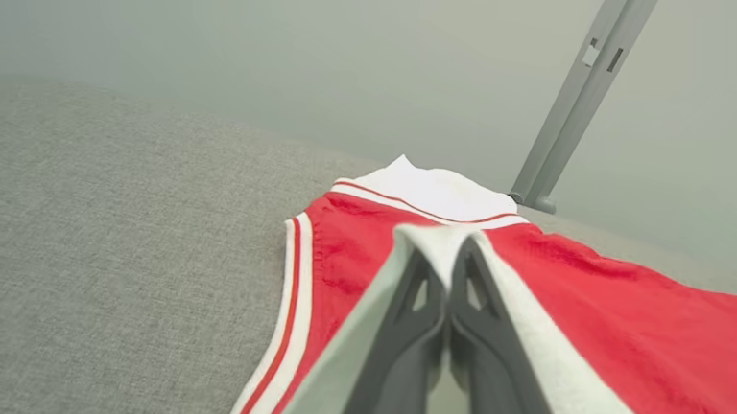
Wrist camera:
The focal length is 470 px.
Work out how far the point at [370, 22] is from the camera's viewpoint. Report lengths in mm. 603
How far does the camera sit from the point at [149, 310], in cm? 21.5
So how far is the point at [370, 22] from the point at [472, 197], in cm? 33.6
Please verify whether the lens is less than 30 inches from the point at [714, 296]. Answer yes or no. yes
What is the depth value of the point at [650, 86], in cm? 59.6
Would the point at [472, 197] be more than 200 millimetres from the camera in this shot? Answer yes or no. yes
